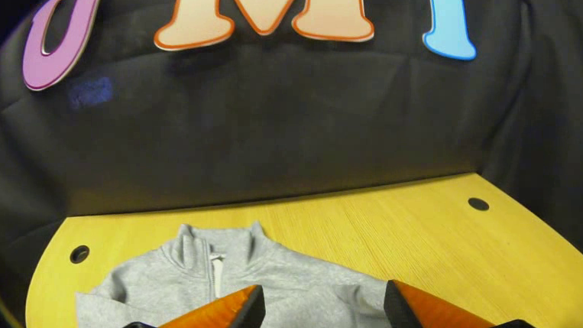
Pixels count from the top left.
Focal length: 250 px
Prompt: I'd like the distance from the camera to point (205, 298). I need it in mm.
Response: 243 mm.

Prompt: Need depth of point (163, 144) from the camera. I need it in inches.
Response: 14.1 in.

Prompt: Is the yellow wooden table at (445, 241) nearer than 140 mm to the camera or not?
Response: No.

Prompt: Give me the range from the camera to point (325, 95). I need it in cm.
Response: 36.7 cm.

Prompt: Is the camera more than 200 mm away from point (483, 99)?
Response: Yes.

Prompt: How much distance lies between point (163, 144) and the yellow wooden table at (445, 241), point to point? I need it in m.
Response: 0.495 m.

